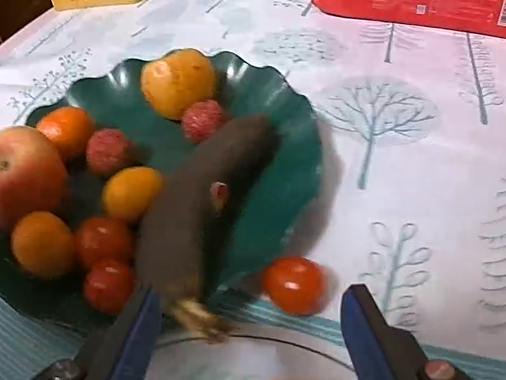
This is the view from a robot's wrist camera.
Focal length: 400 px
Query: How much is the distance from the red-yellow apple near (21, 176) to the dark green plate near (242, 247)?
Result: 5.3 inches
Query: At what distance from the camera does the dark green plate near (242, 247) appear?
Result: 8.2 inches
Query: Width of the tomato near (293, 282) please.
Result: 1.2 inches
